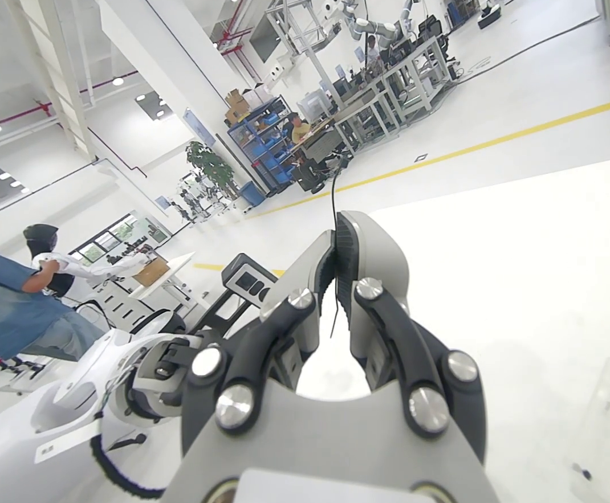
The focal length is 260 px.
distance camera to the spot at pixel column 93, row 24 (cm): 460
the spot at pixel column 253, row 105 depth from viewpoint (cm): 455
sensor-to-spot at pixel column 463, row 129 distance (cm): 228
the spot at pixel column 322, row 252 camera depth (cm): 11
range to the spot at pixel column 467, row 25 (cm): 434
